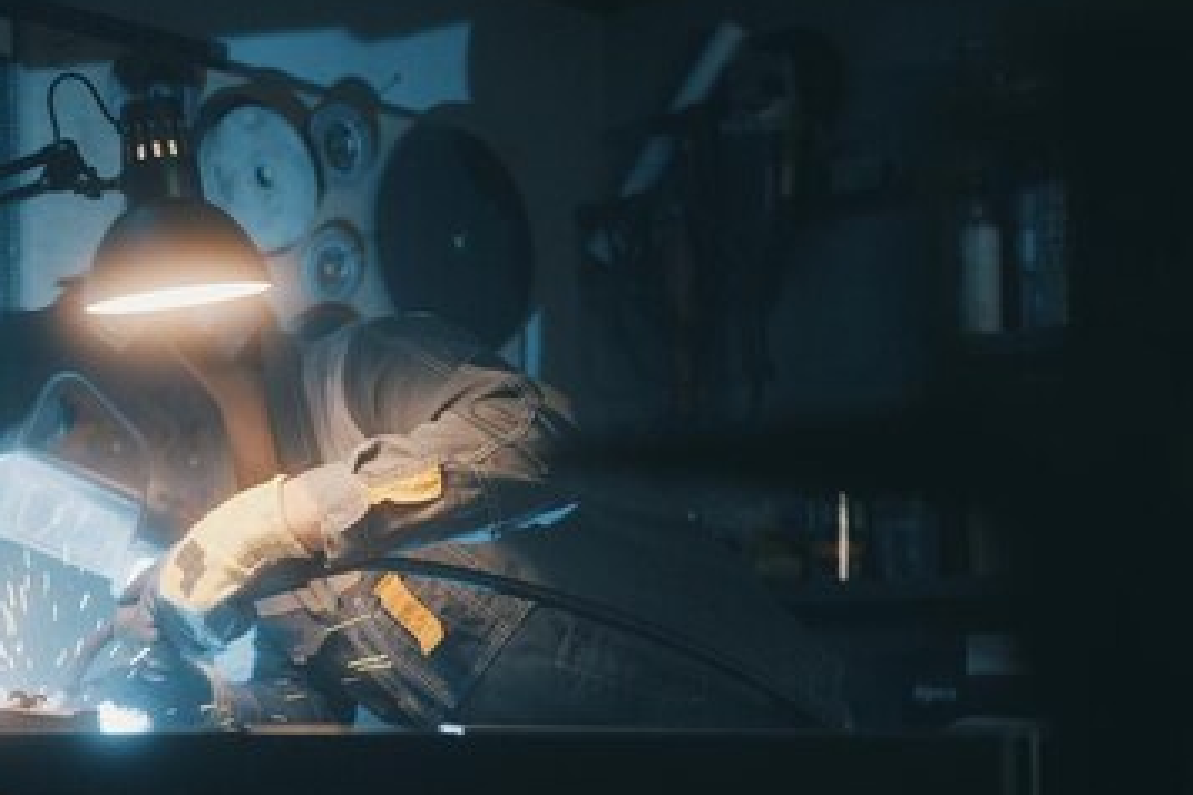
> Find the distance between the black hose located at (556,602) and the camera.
3.570 m
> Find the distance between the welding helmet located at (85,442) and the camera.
3.420 m
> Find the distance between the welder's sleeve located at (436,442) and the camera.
3.439 m
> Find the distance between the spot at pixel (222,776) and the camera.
1.988 m
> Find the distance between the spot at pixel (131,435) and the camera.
3.442 m
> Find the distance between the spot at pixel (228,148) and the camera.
4.305 m
